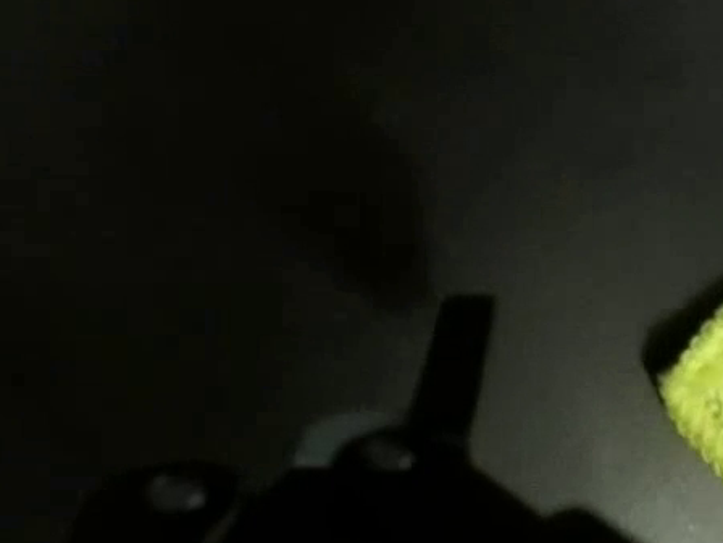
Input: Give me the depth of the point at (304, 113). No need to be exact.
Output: About 17 centimetres.
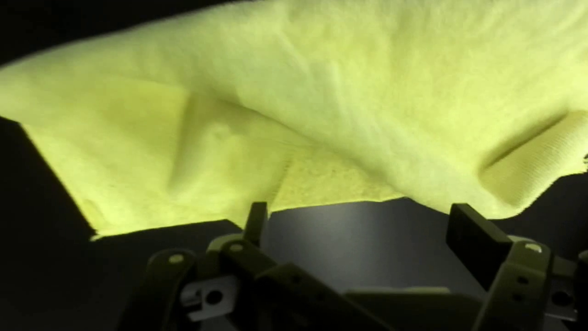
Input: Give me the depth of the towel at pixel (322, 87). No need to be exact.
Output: About 20 centimetres.
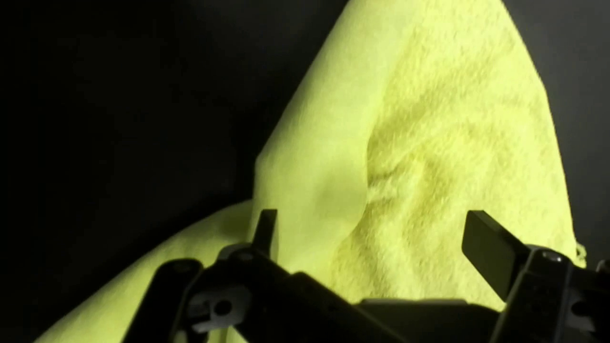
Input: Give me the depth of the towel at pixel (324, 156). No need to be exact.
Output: About 19 centimetres.
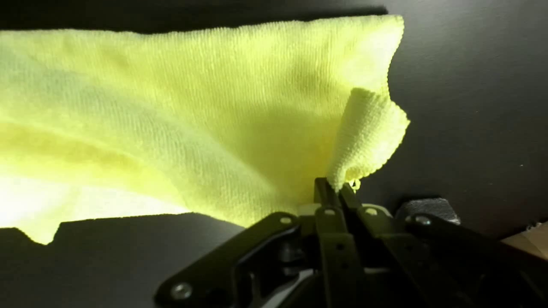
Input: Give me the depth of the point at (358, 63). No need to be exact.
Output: About 19 centimetres.
